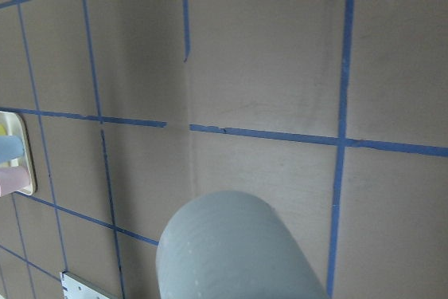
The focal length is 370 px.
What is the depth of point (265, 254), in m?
0.126
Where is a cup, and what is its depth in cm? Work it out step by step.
Position in the image: (5, 181)
Opposite edges: (7, 167), (9, 193)
Apparent size = √((9 - 7)² + (193 - 167)²) = 26 px
Real size ≈ 6.6 cm
Depth = focal length · real size / apparent size = 370 · 6.6 / 26 = 93.9 cm
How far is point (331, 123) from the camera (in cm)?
46.4
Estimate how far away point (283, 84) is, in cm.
48.8
